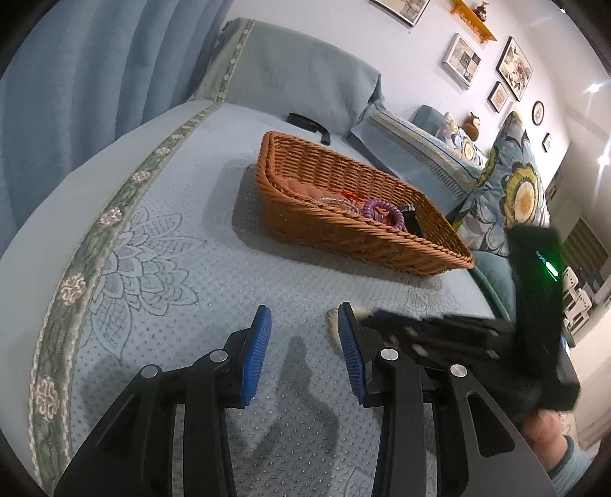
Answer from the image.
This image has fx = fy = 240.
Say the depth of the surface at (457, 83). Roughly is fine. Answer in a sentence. I'd say 103 cm.
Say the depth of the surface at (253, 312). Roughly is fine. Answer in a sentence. I'd say 16 cm.
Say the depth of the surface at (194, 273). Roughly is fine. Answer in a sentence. I'd say 16 cm.
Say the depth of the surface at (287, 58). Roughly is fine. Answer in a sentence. I'd say 78 cm.
